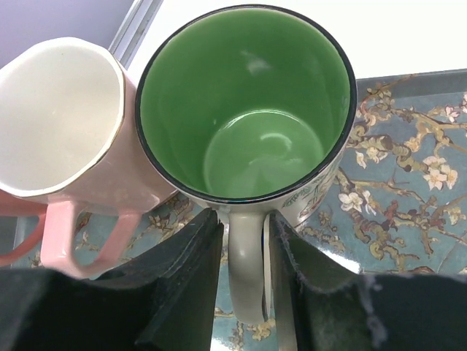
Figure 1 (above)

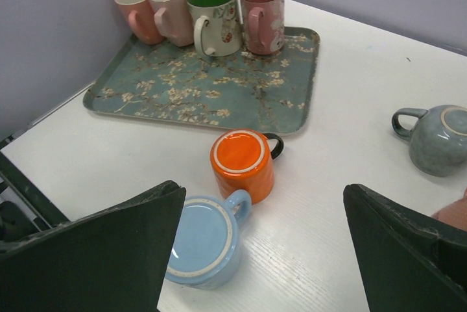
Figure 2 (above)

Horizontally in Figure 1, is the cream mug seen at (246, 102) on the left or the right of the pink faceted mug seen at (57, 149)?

Right

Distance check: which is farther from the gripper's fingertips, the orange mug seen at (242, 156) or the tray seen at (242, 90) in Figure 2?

The tray

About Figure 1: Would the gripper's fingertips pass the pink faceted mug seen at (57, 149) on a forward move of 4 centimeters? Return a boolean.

False

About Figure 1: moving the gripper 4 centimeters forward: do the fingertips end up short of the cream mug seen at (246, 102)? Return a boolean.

True

